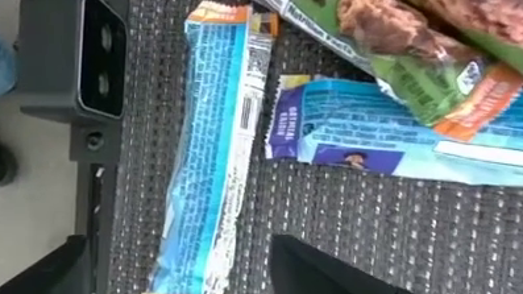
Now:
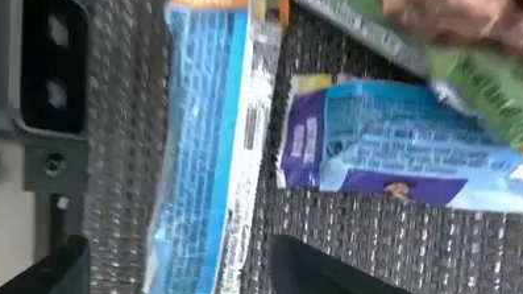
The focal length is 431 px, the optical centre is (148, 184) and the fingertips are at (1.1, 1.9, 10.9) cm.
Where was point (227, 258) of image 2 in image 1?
[226, 208]
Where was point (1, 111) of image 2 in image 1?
[68, 94]
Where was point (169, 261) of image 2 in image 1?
[182, 211]
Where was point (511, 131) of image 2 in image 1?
[425, 114]
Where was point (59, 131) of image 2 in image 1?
[106, 112]
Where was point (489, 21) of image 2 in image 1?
[410, 36]
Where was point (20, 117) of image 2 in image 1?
[81, 100]
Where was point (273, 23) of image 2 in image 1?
[265, 34]
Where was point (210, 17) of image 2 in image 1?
[217, 29]
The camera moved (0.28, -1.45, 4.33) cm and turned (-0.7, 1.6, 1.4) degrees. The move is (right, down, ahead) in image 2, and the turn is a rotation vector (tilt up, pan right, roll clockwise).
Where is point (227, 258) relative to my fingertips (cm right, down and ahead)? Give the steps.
Same point in image 1: (226, 208)
Lens distortion: small
With the camera's turn undone = (226, 208) rotated by (0.7, -1.6, -1.4) degrees = (214, 201)
Parallax in y = 201 - 258 = -57 px
Pixels from centre = 201 - 184 = 17 px
Depth = (focal length * move down - pixels from centre * move ahead) / parallax = (431 * (-1.45) - 17 * 4.33) / (-57) = (-624.95 - 73.61) / (-57) = -698.56 / (-57) = 12.3 cm
Right of the camera = (x - centre x) * depth / focal length = (227 - 148) * 12.3 / 431 = 2.3 cm
Down from the camera = (y - centre y) * depth / focal length = (258 - 184) * 12.3 / 431 = 2.1 cm
From the fingertips = (right, down, depth) - fingertips = (2.3, 2.1, 12.3) - (1.1, 1.9, 10.9) = (1.2, 0.2, 1.4) cm
Would closing now pinch that exact spot? maybe
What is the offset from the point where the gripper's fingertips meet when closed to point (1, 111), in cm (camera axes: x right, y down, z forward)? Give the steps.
Same point in image 1: (68, 94)
Lens distortion: small
With the camera's turn undone = (68, 94) rotated by (0.7, -1.6, -1.4) degrees = (53, 90)
Parallax in x = 53 - 1 = 52 px
Pixels from centre = 53 - 148 = -95 px
Depth = (focal length * move right - pixels from centre * move ahead) / parallax = (431 * 0.28 - (-95) * 4.33) / 52 = (120.68 - (-411.35)) / 52 = 532.03 / 52 = 10.2 cm
Right of the camera = (x - centre x) * depth / focal length = (1 - 148) * 10.2 / 431 = -3.5 cm
Down from the camera = (y - centre y) * depth / focal length = (111 - 184) * 10.2 / 431 = -1.7 cm
From the fingertips = (right, down, depth) - fingertips = (-3.5, -1.7, 10.2) - (1.1, 1.9, 10.9) = (-4.6, -3.6, -0.7) cm
Would closing now pinch that exact spot? no
